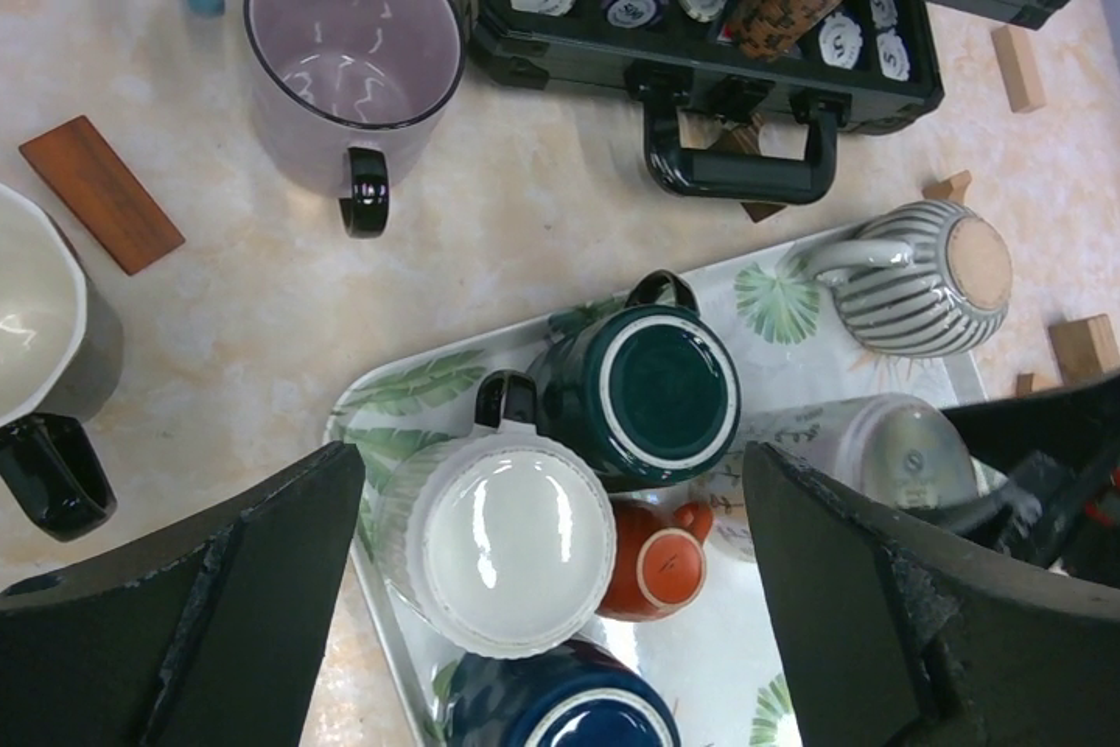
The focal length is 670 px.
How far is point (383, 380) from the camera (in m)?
0.33
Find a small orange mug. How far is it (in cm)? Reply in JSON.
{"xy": [660, 571], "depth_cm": 31.6}
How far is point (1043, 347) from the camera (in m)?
0.55
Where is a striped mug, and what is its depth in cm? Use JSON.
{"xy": [915, 276], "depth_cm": 40.1}
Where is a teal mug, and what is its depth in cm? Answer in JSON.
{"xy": [637, 380], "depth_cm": 29.5}
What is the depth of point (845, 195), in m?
0.49
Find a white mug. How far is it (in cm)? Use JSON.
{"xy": [495, 506], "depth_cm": 25.1}
